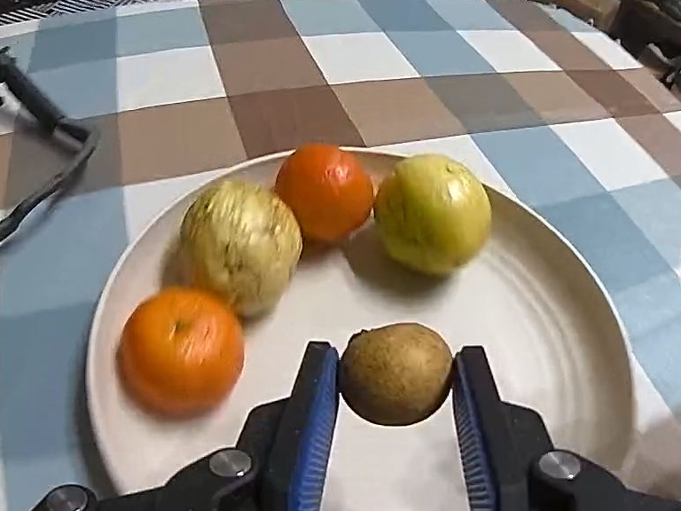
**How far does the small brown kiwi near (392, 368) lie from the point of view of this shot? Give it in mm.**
~114mm.

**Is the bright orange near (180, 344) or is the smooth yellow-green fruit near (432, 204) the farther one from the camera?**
The smooth yellow-green fruit.

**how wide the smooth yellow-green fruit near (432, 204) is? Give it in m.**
~0.05m.

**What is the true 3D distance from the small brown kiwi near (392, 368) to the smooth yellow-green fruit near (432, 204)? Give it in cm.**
~10cm.

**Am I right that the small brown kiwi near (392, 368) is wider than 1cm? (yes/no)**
Yes.

